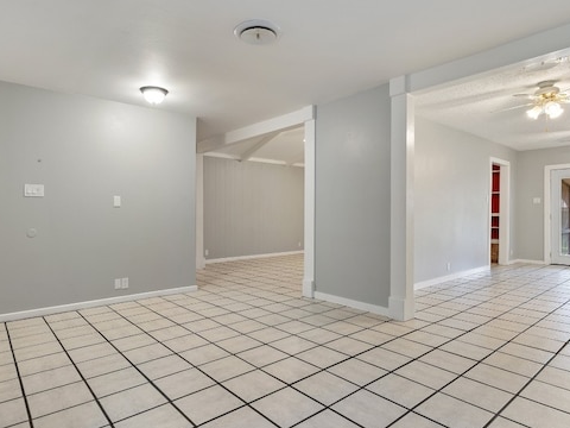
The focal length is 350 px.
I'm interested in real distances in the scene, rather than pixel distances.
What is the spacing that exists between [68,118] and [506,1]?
428 centimetres

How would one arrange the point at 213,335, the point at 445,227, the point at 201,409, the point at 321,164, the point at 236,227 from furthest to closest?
the point at 236,227 → the point at 445,227 → the point at 321,164 → the point at 213,335 → the point at 201,409

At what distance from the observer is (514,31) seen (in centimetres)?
269

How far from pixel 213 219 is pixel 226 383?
5.80m

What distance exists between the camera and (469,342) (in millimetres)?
3070

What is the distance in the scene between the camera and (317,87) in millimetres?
3960

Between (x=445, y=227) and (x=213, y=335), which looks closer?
(x=213, y=335)

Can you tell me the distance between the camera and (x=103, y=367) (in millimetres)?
2541

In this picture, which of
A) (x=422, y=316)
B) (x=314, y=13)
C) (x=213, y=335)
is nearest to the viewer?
(x=314, y=13)

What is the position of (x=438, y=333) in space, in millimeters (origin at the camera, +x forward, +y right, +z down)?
(3310, 1434, 1115)

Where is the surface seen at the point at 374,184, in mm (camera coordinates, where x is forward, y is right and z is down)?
(4015, 1014, -329)

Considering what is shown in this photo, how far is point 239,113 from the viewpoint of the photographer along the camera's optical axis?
4965 mm

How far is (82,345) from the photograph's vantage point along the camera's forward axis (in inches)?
117

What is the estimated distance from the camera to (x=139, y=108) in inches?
179

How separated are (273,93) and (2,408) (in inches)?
142

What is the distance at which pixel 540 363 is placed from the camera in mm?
2669

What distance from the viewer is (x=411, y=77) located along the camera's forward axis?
11.8ft

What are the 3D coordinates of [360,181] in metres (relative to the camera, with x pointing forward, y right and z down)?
(4.15, 0.88, -0.38)

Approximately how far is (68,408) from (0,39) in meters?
2.79

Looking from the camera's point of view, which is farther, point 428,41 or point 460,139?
point 460,139

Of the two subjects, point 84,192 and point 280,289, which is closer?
point 84,192

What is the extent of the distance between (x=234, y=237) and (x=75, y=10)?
6253mm

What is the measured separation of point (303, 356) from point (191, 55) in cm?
269
